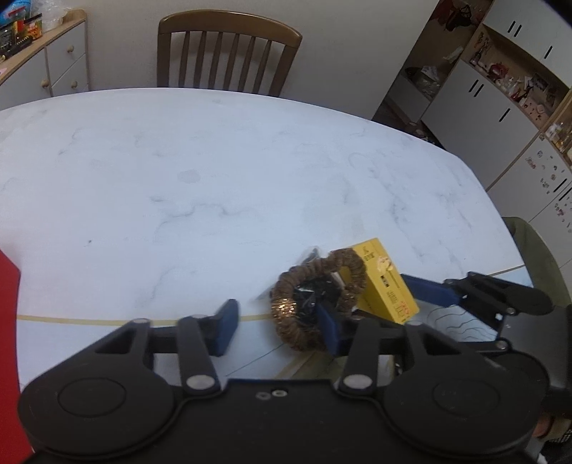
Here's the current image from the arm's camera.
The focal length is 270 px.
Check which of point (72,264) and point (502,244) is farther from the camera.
Point (502,244), it's more distant.
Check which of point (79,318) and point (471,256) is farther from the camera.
Point (471,256), it's more distant.
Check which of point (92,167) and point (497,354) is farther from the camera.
Point (92,167), it's more distant.
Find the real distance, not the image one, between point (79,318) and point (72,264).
Roughly 4.2 cm in a straight line.
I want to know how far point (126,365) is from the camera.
Approximately 5.6 cm.
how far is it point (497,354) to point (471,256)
24.0 cm or so.
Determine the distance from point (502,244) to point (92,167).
Somewhere around 59.1 cm.
